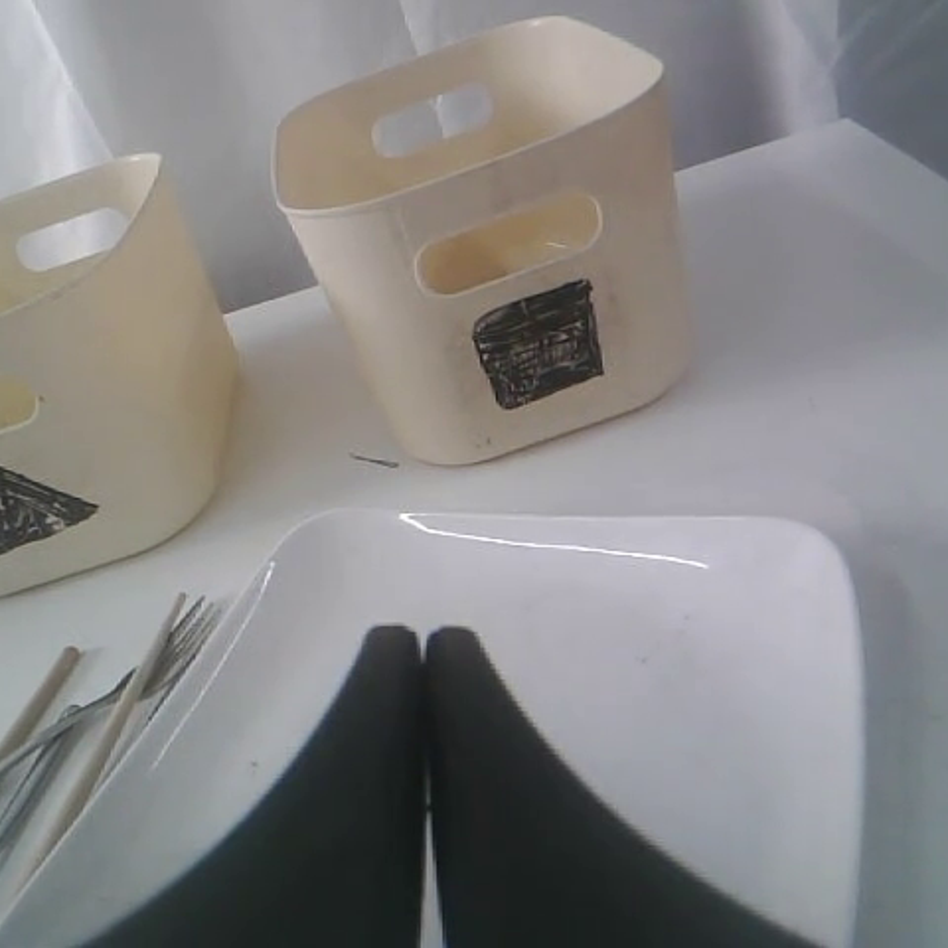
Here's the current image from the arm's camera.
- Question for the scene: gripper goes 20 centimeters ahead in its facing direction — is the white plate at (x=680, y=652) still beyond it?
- Nope
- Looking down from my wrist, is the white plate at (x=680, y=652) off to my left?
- Nope
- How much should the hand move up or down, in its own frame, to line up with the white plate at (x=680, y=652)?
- 9.2 centimeters down
